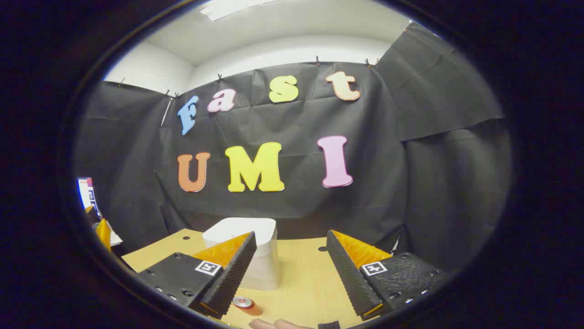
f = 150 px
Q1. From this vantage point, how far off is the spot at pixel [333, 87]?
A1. 30.1 inches

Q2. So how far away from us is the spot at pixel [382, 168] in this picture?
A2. 27.9 inches

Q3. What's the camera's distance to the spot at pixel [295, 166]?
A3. 31.5 inches

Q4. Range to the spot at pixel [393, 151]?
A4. 26.8 inches

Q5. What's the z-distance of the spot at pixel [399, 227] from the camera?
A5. 25.8 inches

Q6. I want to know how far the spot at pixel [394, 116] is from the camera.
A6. 26.3 inches

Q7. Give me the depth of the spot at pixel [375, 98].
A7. 27.3 inches

